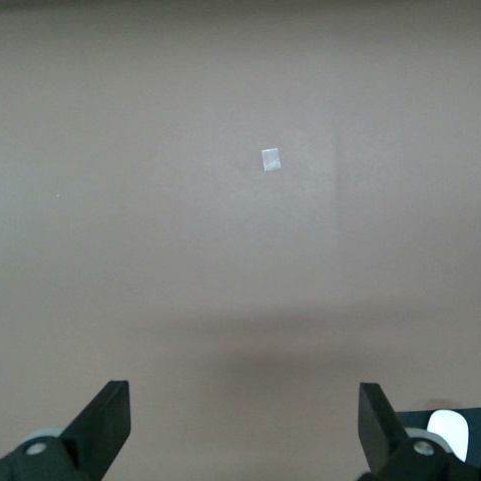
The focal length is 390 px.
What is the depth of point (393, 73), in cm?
54.3
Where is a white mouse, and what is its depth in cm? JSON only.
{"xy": [448, 423], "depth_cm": 55.2}
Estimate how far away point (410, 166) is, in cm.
54.9
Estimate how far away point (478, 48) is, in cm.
53.5
